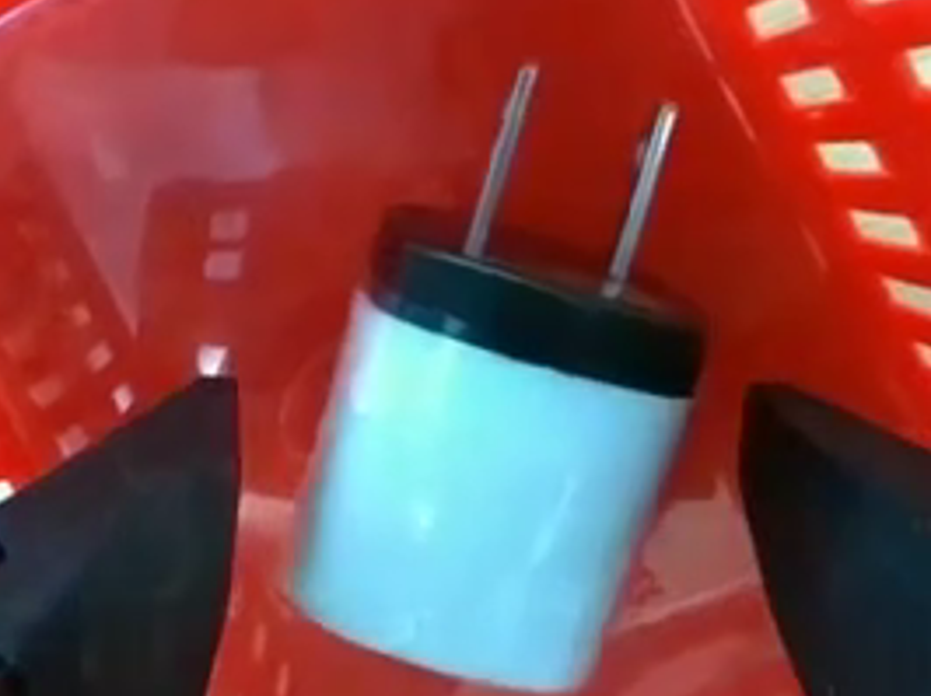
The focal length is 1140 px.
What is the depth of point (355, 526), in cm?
10.2
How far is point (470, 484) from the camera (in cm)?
9.8
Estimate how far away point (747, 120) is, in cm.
11.9
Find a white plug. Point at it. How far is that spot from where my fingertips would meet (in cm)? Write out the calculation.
Where the fingertips would meet: pixel (491, 452), depth ≈ 11.0 cm
White plug: pixel (505, 487), depth ≈ 9.7 cm
Forward = object depth − fingertip depth = 9.7 − 11.0 = -1.3 cm
Right of the fingertips ≈ 0.0 cm
Down from the fingertips ≈ 0.1 cm
Total distance = √(forward² + right² + down²) = √((-1.3)² + 0.0² + 0.1²) = 1.3 cm
